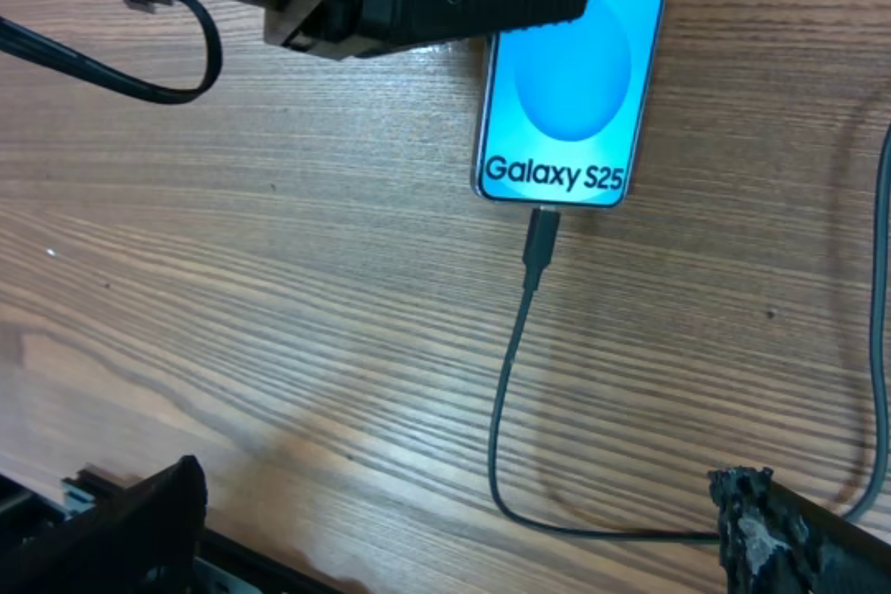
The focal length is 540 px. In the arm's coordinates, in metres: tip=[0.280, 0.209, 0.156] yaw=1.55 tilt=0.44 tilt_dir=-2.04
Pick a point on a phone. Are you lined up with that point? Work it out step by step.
Phone: pixel (561, 116)
Where the gripper would land: (610, 292)
Gap right in the picture: about -0.017 m
Gap up in the picture: about 0.074 m
Picture right, in the arm's axes = (cos(yaw), sin(yaw)) = (cos(1.55), sin(1.55)) = (0.021, 1.000)
Picture up, in the arm's axes = (-sin(yaw), cos(yaw)) = (-1.000, 0.021)
Move = gap right * picture right + gap up * picture up = -0.017 * (0.021, 1.000) + 0.074 * (-1.000, 0.021) = (-0.074, -0.015) m
Target = tip + move = (0.280, 0.209) + (-0.074, -0.015) = (0.206, 0.194) m
Length of the move = sqrt((-0.074)^2 + (-0.015)^2) = 0.076 m
Lined up (within 0.02 m)? 0.076 >= 0.02, so no
